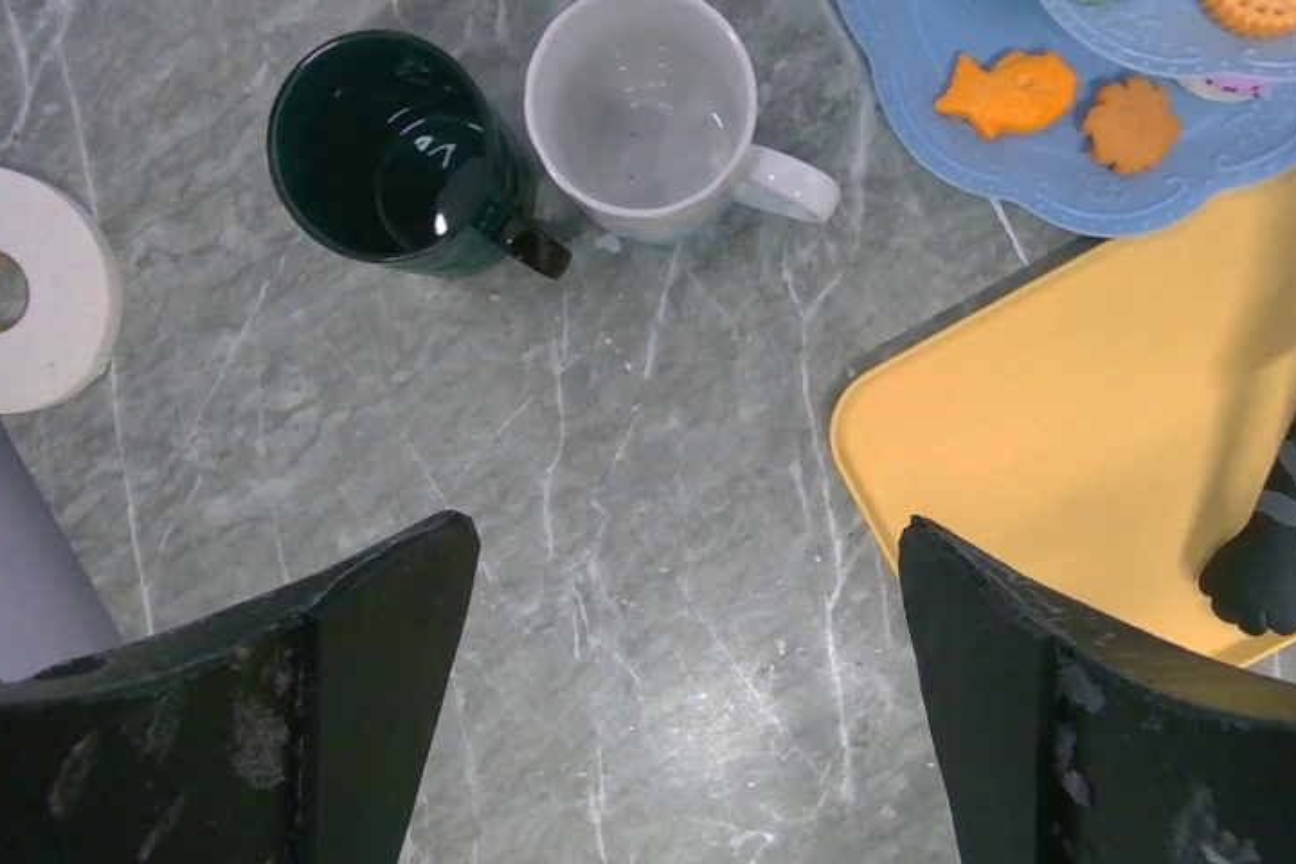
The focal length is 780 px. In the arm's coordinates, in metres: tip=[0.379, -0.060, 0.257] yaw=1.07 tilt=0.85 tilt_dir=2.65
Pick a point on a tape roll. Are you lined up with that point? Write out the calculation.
Tape roll: at (17, 288)
Going straight down, the gripper lands at: (710, 454)
Error right in the picture ~ -0.349 m
Error up in the picture ~ 0.080 m
Picture right, in the arm's axes = (cos(yaw), sin(yaw)) = (cos(1.07), sin(1.07)) = (0.480, 0.877)
Picture up, in the arm's axes = (-sin(yaw), cos(yaw)) = (-0.877, 0.480)
Move = error right * picture right + error up * picture up = -0.349 * (0.480, 0.877) + 0.080 * (-0.877, 0.480) = (-0.238, -0.268) m
New position = tip + move = (0.379, -0.060) + (-0.238, -0.268) = (0.141, -0.328) m
Length of the move = sqrt((-0.238)**2 + (-0.268)**2) = 0.358 m
Lined up (within 0.02 m)? 0.358 >= 0.02, so no
